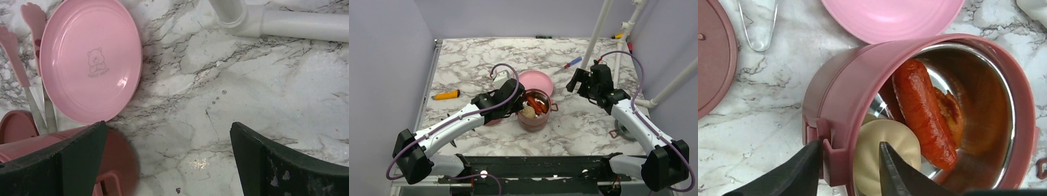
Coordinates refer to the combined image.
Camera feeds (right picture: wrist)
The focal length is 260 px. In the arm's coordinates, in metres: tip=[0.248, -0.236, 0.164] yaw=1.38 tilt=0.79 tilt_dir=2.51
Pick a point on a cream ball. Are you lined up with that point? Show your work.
Cream ball: pixel (898, 134)
Where the gripper would land, going straight down: (849, 147)
Offset right in the image ≈ 0.044 m
Offset up in the image ≈ -0.002 m
Image right, in the arm's axes = (cos(yaw), sin(yaw)) = (cos(1.38), sin(1.38)) = (0.190, 0.982)
Image up, in the arm's axes = (-sin(yaw), cos(yaw)) = (-0.982, 0.190)
Move = offset right * image right + offset up * image up = 0.044 * (0.190, 0.982) + (-0.002) * (-0.982, 0.190) = (0.010, 0.043) m
New position = tip + move = (0.248, -0.236) + (0.010, 0.043) = (0.258, -0.193) m
Distance to move = sqrt(0.010^2 + 0.043^2) = 0.044 m
Lined up (within 0.02 m)? 0.044 >= 0.02, so no
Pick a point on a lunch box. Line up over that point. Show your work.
Lunch box: pixel (839, 91)
Where the gripper would land, going straight down: (849, 147)
Offset right in the image ≈ 0.005 m (measured in the arm's xy plane; from this camera angle, the point appears left of the landing spot)
Offset up in the image ≈ 0.029 m
Image right, in the arm's axes = (cos(yaw), sin(yaw)) = (cos(1.38), sin(1.38)) = (0.190, 0.982)
Image up, in the arm's axes = (-sin(yaw), cos(yaw)) = (-0.982, 0.190)
Move = offset right * image right + offset up * image up = 0.005 * (0.190, 0.982) + 0.029 * (-0.982, 0.190) = (-0.028, 0.010) m
New position = tip + move = (0.248, -0.236) + (-0.028, 0.010) = (0.220, -0.226) m
Distance to move = sqrt((-0.028)^2 + 0.010^2) = 0.030 m
Lined up before moving (within 0.02 m)? 0.030 >= 0.02, so no
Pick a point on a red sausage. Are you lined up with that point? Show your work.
Red sausage: pixel (922, 111)
Where the gripper would land, going straight down: (849, 147)
Offset right in the image ≈ 0.064 m
Offset up in the image ≈ 0.013 m
Image right, in the arm's axes = (cos(yaw), sin(yaw)) = (cos(1.38), sin(1.38)) = (0.190, 0.982)
Image up, in the arm's axes = (-sin(yaw), cos(yaw)) = (-0.982, 0.190)
Move = offset right * image right + offset up * image up = 0.064 * (0.190, 0.982) + 0.013 * (-0.982, 0.190) = (-0.001, 0.065) m
New position = tip + move = (0.248, -0.236) + (-0.001, 0.065) = (0.247, -0.171) m
Distance to move = sqrt((-0.001)^2 + 0.065^2) = 0.065 m
Lined up (within 0.02 m)? 0.065 >= 0.02, so no
